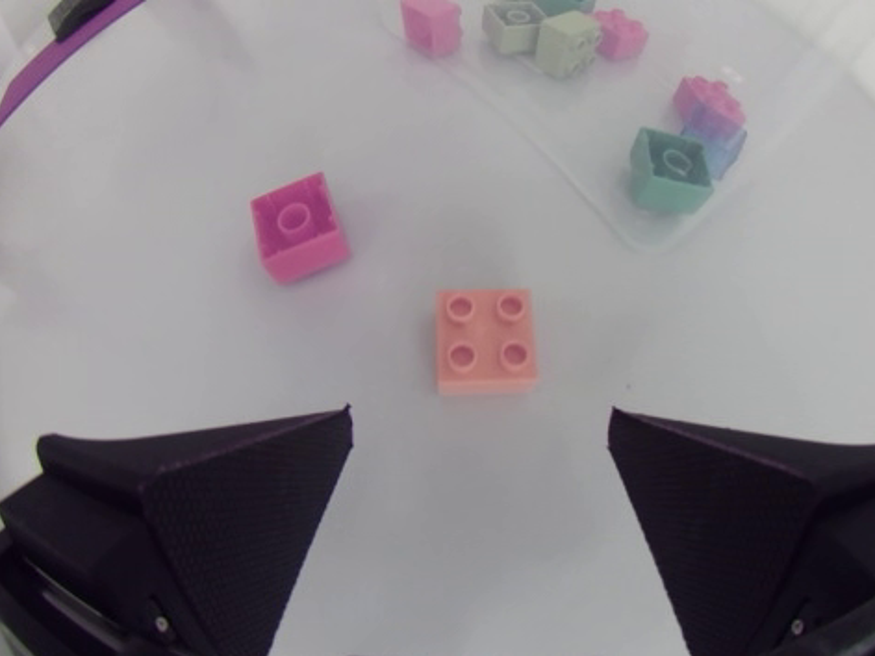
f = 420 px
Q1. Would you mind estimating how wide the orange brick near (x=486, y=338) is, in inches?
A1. Approximately 1.2 inches

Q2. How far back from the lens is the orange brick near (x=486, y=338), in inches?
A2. Approximately 5.2 inches

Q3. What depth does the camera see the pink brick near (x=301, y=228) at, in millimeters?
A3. Approximately 140 millimeters

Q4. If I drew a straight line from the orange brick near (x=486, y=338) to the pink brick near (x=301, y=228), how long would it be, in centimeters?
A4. Approximately 7.7 centimeters

